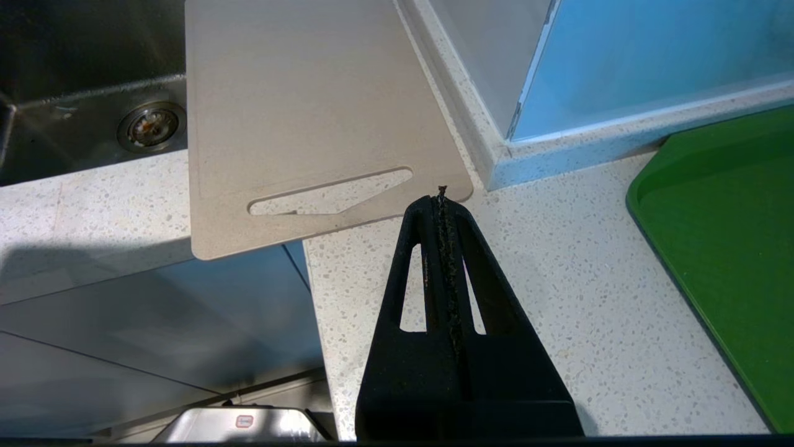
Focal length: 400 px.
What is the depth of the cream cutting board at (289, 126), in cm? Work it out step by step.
True size ~ 25.3 cm
Opposite edges: (188, 130), (445, 121)
Apparent size = sqrt((445 - 188)**2 + (130 - 121)**2) = 257 px
Depth = focal length * true size / apparent size = 400 * 25.3 / 257 = 39.4 cm
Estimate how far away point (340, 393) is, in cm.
27.9
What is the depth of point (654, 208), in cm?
34.1
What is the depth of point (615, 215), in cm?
33.7
